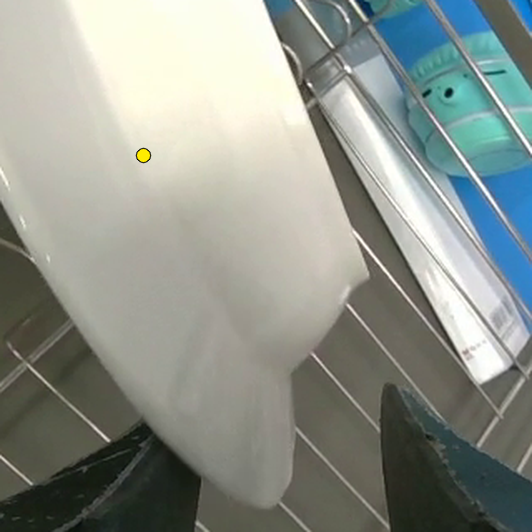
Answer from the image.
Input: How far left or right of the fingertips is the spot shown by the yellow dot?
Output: Estimate: 21 millimeters left.
